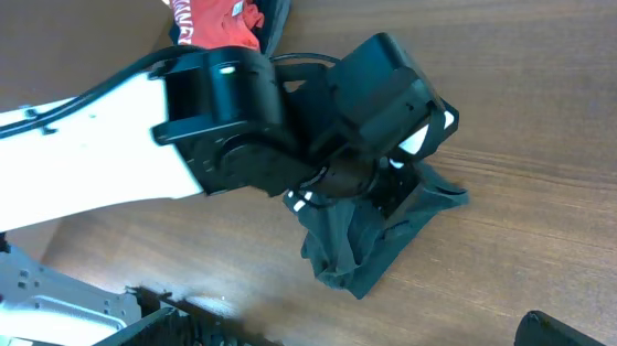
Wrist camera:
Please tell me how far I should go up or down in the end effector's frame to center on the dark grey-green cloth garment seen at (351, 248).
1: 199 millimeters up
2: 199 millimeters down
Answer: 2
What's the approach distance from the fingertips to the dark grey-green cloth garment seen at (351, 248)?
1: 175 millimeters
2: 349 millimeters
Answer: 2
